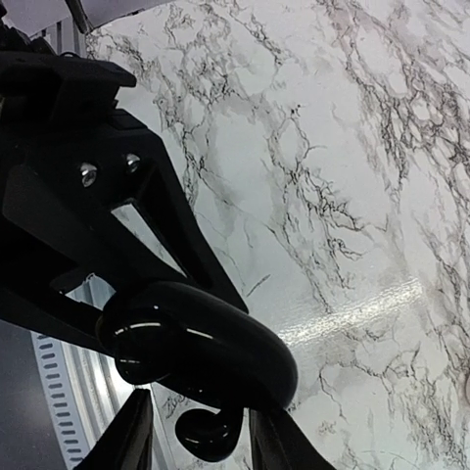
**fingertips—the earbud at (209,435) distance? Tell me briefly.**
1.4cm away.

